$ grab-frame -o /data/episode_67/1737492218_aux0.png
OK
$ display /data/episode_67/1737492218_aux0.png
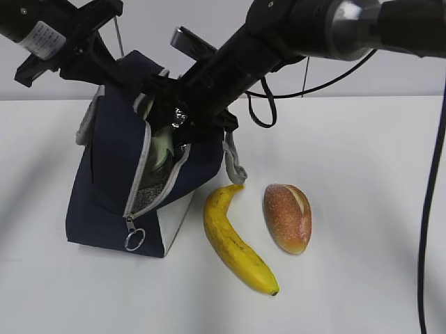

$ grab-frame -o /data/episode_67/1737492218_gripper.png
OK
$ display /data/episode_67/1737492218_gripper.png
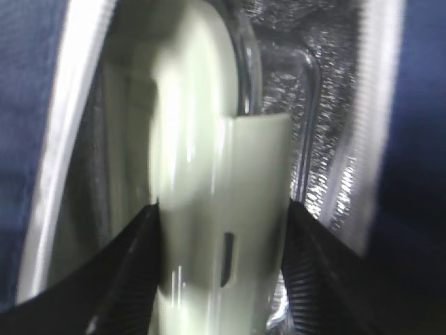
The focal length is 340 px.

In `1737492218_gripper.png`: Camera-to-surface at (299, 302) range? 100mm
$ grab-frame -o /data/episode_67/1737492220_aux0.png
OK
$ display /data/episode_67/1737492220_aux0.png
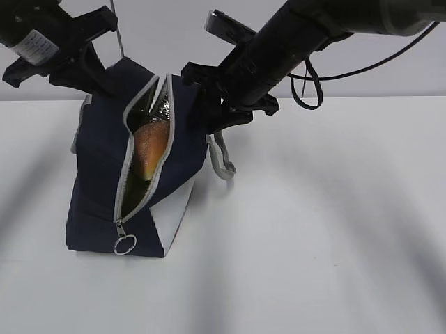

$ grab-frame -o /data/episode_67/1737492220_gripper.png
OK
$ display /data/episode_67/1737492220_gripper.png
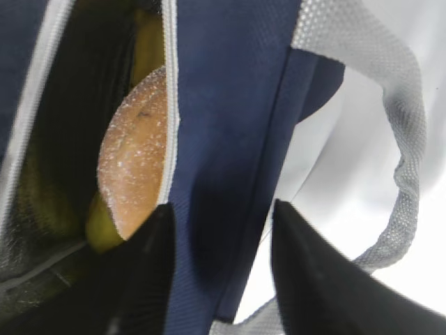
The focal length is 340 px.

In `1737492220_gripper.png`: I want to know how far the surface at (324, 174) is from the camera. 258mm
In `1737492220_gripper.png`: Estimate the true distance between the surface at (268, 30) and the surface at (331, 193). 188mm
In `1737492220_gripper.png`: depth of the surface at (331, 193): 255mm
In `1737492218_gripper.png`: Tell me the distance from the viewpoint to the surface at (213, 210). 90mm
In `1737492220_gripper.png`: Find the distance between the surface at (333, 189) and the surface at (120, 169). 165mm
